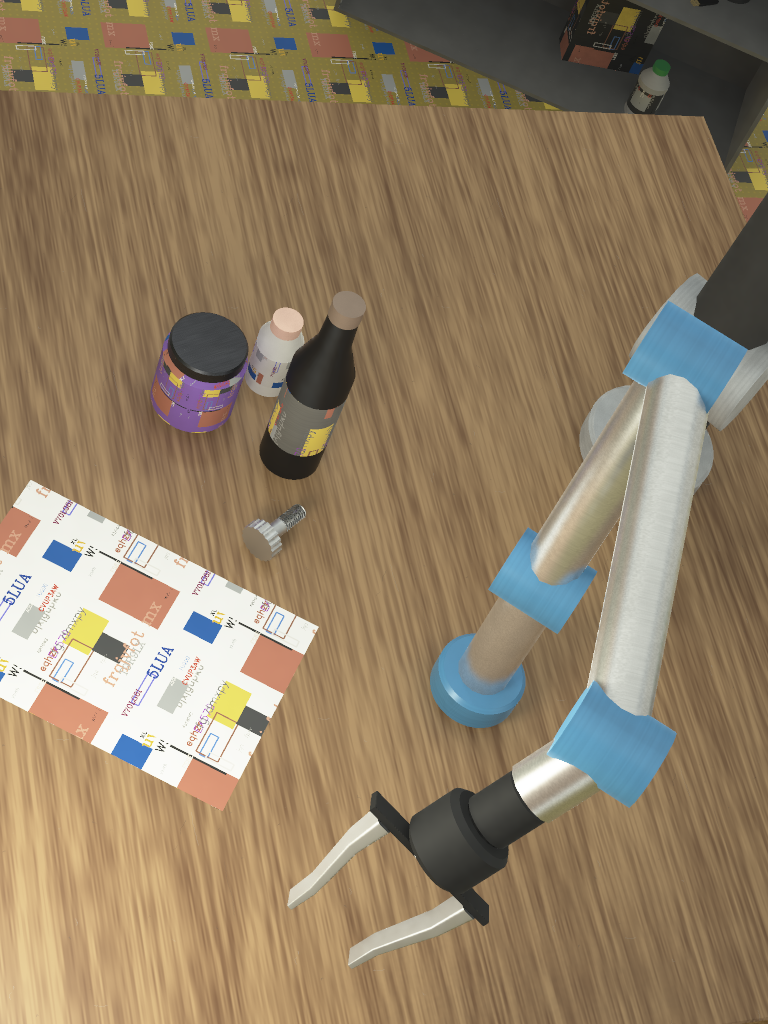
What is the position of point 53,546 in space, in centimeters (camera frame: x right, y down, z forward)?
(-29.8, 3.1, 170.0)

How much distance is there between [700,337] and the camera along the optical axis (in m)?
1.375

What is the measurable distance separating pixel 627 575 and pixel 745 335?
475mm

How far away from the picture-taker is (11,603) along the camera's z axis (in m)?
1.656

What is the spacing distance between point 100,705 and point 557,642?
443 mm

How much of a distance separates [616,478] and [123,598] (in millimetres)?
485

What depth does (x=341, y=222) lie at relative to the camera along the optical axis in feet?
6.609

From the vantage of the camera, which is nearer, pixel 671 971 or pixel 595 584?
pixel 671 971

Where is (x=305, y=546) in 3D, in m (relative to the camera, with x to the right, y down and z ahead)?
(-0.074, 0.032, 1.774)

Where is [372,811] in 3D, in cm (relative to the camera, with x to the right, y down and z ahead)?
(-0.8, 21.6, 135.9)

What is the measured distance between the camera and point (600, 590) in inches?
72.38

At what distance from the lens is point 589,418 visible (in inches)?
75.37

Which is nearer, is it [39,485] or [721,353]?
[721,353]

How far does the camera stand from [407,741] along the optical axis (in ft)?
5.538

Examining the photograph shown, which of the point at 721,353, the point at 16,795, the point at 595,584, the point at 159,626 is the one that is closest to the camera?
the point at 721,353

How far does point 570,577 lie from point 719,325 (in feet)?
1.110

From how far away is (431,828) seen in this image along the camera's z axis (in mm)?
1355

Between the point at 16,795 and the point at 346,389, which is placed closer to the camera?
the point at 16,795

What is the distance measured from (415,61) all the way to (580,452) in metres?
1.674

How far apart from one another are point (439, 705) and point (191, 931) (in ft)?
1.042

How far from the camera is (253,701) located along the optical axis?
1.668 meters

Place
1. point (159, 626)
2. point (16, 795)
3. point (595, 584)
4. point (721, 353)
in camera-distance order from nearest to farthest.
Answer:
point (721, 353) < point (16, 795) < point (159, 626) < point (595, 584)

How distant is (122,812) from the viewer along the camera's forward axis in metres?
1.577
